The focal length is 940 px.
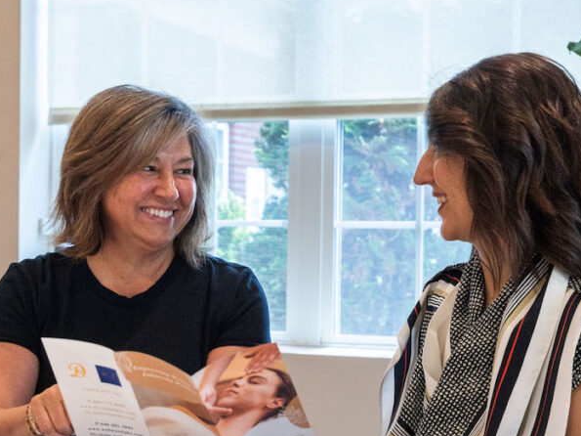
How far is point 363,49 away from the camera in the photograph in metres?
2.93

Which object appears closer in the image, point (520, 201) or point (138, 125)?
point (520, 201)

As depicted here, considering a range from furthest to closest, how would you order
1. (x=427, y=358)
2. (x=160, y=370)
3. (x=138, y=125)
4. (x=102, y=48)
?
(x=102, y=48), (x=138, y=125), (x=427, y=358), (x=160, y=370)

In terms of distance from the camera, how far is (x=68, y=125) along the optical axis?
3.40 m

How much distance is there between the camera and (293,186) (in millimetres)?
3124

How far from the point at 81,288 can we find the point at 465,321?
0.82 m

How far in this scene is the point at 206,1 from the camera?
3.16 metres

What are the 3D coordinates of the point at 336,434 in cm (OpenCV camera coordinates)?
(14, 67, 287)

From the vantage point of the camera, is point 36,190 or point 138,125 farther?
point 36,190

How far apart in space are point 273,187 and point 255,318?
1.37 m

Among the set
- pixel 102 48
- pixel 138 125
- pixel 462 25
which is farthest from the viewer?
pixel 102 48

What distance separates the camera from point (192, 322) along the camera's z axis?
1.85 metres

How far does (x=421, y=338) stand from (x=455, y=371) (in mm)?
155

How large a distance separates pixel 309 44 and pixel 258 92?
0.23 meters

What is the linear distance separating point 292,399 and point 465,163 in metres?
0.44

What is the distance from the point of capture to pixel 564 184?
53.2 inches

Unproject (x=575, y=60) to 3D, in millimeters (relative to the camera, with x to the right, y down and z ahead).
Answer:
(818, -453, 2668)

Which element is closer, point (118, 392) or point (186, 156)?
point (118, 392)

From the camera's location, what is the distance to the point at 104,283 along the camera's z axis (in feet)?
6.24

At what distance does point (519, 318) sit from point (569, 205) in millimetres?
180

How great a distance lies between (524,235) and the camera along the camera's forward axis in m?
1.36

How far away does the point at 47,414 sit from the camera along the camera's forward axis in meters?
1.52

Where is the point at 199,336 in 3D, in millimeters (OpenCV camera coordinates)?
(-178, 233, 1844)
